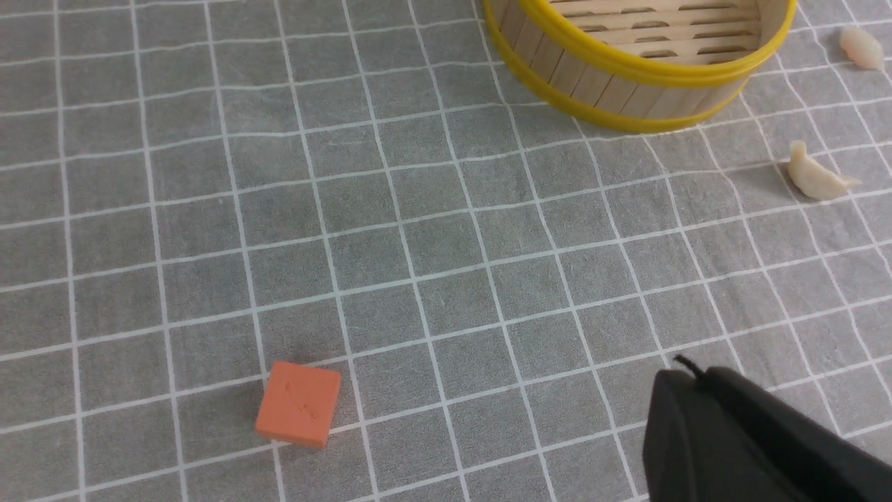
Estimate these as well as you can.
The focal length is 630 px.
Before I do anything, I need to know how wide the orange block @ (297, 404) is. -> 0.036 metres
